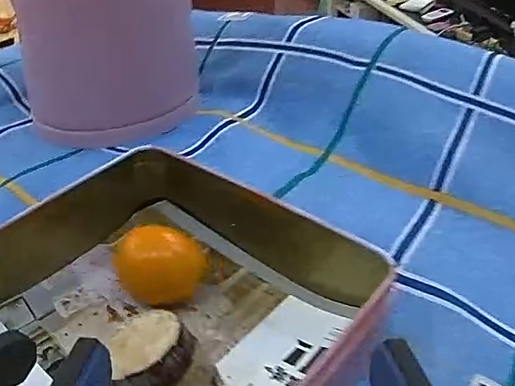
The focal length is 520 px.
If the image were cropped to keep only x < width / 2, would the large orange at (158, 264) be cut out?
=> No
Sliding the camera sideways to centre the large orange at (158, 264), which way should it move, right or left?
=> Left
